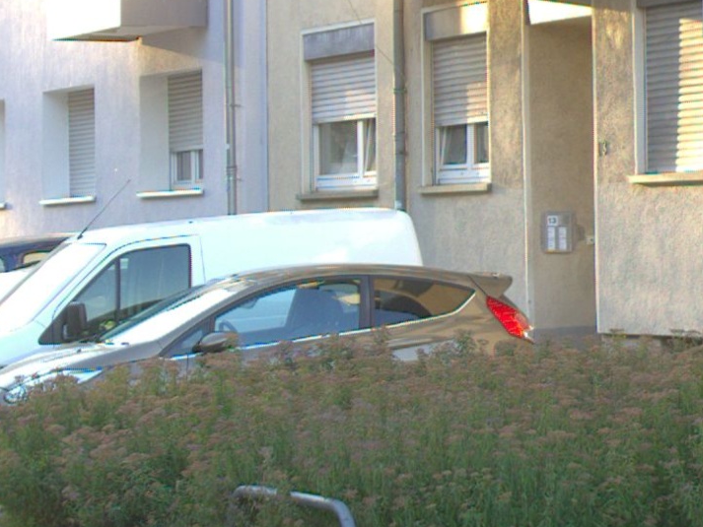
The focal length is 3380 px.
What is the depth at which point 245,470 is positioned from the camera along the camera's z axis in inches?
642

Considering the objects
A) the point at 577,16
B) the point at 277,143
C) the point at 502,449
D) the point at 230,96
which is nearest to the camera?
the point at 502,449

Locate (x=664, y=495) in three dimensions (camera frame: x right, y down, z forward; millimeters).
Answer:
(1437, 1064, 15522)

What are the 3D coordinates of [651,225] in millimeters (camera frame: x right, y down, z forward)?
(2391, -308, 26907)

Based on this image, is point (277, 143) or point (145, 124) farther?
point (145, 124)

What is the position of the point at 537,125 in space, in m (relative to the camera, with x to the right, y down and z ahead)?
(1.59, -1.18, 28.90)

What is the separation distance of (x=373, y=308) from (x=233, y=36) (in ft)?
43.7

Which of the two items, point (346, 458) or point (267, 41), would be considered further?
point (267, 41)

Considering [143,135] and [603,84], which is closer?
[603,84]

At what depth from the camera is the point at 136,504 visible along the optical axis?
55.9 ft

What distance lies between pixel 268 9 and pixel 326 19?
138 cm

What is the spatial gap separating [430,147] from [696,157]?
5138 mm

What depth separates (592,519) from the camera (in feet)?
49.5

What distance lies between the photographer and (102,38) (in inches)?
1600

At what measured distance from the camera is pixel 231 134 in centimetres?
3714

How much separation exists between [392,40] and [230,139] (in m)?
5.44

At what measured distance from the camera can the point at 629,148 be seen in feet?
89.3

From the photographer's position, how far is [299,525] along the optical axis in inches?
601

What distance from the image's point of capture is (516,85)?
29534 millimetres

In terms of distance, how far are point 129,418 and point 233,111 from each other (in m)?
16.8

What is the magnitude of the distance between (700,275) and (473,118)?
5.19 m

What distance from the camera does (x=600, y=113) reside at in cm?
2872

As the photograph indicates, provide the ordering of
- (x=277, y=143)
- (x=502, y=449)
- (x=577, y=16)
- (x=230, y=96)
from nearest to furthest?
(x=502, y=449) < (x=577, y=16) < (x=277, y=143) < (x=230, y=96)
